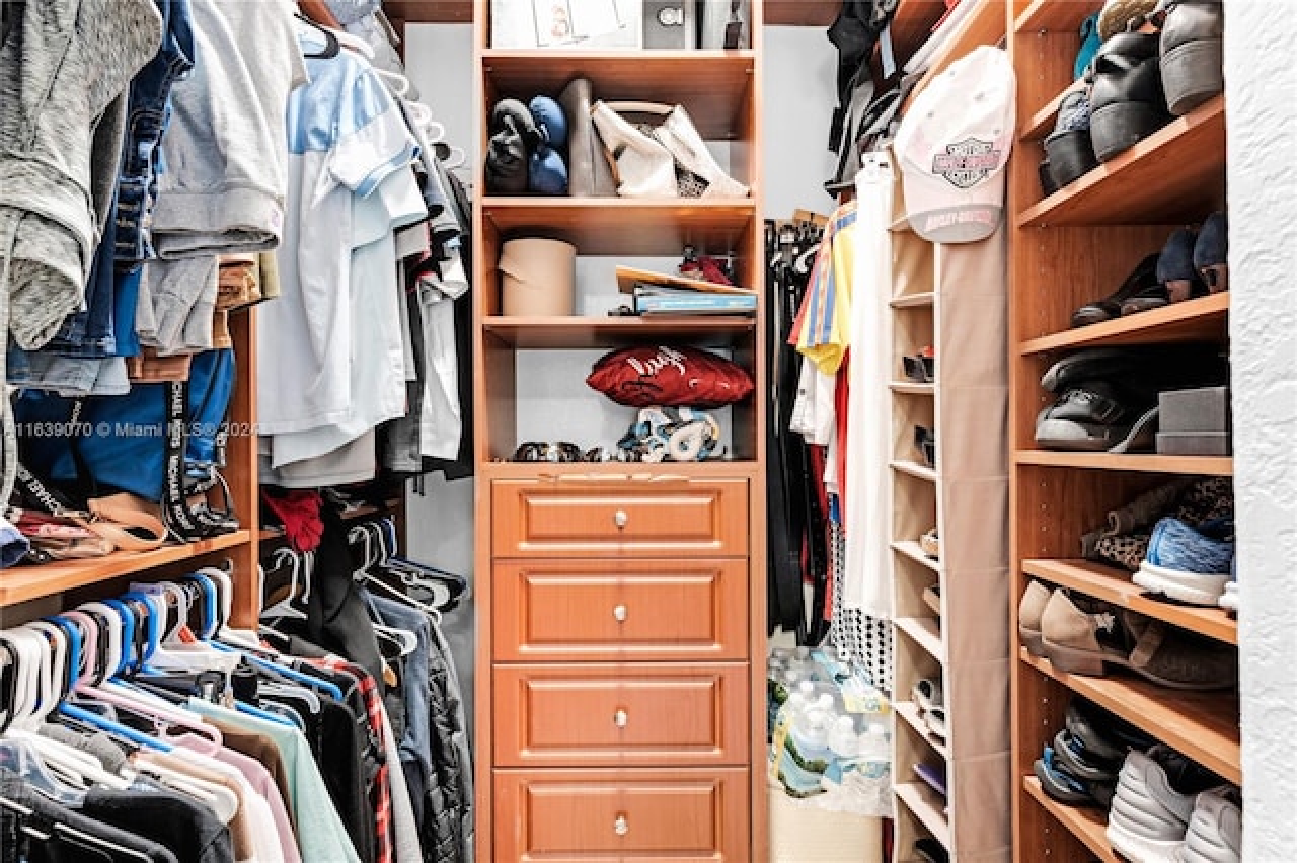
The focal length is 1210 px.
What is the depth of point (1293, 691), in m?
1.156
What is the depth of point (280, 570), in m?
2.049
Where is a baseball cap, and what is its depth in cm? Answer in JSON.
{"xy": [959, 148], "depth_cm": 175.2}
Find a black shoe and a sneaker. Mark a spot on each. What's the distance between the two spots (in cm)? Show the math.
Black shoe: at (1125, 94), depth ≈ 143.8 cm
Sneaker: at (1188, 562), depth ≈ 139.3 cm
Offset in the image plane ≈ 55.2 cm
Depth offset = 143.8 - 139.3 = 4.5 cm
Total distance = sqrt(offset in the image plane^2 + depth offset^2) = sqrt(55.2^2 + 4.5^2) = 55.4 cm
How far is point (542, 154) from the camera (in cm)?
231.1
